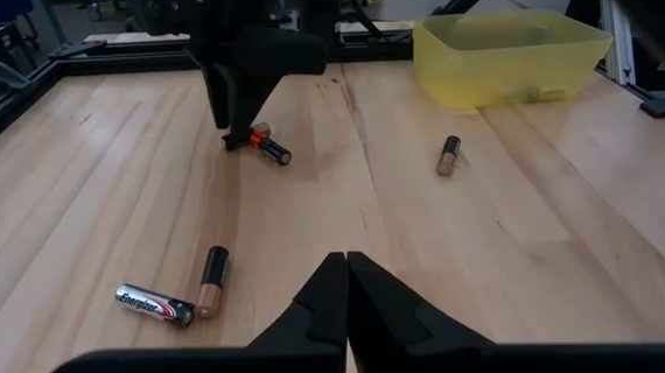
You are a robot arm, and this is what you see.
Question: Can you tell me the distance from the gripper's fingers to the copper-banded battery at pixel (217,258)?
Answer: About 166 millimetres.

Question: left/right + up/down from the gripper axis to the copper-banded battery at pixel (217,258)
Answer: Left by 77 millimetres; down by 66 millimetres.

